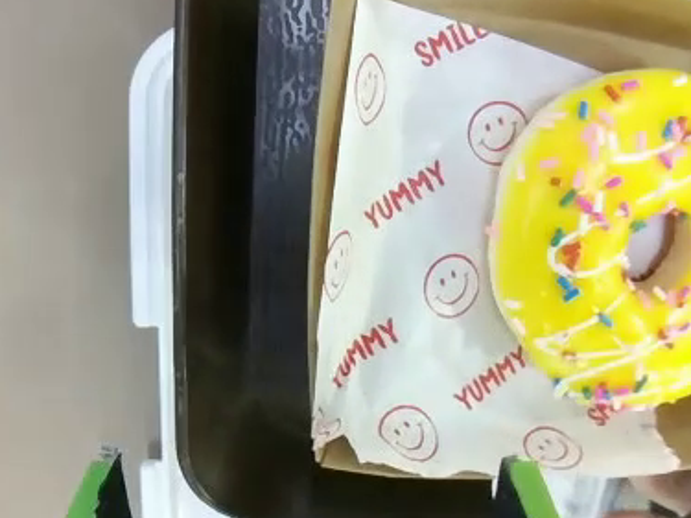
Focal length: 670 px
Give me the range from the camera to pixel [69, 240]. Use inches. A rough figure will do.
16 in.
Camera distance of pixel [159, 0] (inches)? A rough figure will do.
14 in.
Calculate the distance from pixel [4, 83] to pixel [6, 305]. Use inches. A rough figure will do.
6 in.
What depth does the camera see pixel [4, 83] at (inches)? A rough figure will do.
15 in.
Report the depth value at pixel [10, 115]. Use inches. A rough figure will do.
15 in.
